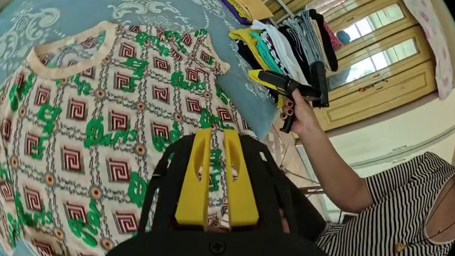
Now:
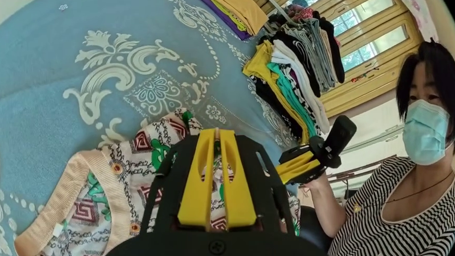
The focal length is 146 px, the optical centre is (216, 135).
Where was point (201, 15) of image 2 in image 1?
[209, 0]
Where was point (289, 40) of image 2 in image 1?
[283, 28]
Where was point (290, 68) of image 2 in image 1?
[266, 33]
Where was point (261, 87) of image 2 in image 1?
[241, 48]
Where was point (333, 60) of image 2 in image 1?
[324, 48]
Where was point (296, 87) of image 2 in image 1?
[272, 49]
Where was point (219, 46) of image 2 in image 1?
[215, 19]
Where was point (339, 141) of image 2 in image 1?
moved
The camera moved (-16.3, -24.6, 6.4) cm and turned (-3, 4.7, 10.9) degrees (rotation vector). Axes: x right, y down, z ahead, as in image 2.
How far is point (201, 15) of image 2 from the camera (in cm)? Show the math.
Match in image 1: (209, 0)
Lens distortion: too large to triangulate
Estimated depth ≈ 46.1 cm
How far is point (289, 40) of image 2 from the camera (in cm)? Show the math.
Match in image 1: (283, 28)
Lens distortion: too large to triangulate
Estimated depth ≈ 60.8 cm
